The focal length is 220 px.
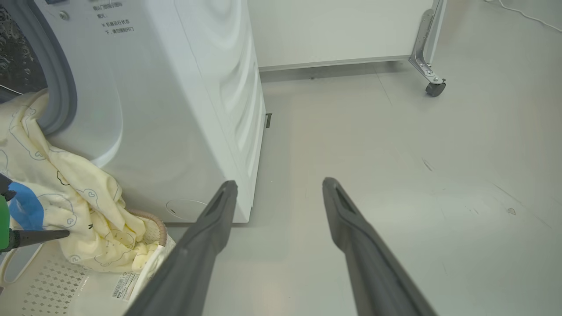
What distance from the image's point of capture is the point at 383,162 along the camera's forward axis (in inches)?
24.01

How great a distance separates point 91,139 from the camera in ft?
1.109

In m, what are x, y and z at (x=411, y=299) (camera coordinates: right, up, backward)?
(0.033, -0.036, -0.054)

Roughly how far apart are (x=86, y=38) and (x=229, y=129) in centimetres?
21.4

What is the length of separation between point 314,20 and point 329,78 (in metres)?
0.241

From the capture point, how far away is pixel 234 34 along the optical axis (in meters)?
0.423

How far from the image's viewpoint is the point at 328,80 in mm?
907

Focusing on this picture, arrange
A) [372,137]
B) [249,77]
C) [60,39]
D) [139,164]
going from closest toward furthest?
[60,39], [139,164], [249,77], [372,137]

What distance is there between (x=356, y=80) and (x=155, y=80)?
2.725 feet

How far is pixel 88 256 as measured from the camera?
37.9cm

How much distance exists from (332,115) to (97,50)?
0.658 metres

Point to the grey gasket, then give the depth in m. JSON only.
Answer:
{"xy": [66, 87], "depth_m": 0.264}

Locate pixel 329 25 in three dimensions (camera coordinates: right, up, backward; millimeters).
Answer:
(169, 467, -759)

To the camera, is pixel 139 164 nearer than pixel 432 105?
Yes

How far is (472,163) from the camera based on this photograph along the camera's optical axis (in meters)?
0.577

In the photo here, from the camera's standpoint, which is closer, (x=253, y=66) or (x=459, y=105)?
(x=253, y=66)

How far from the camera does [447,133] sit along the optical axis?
661 millimetres

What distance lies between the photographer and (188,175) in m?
0.365
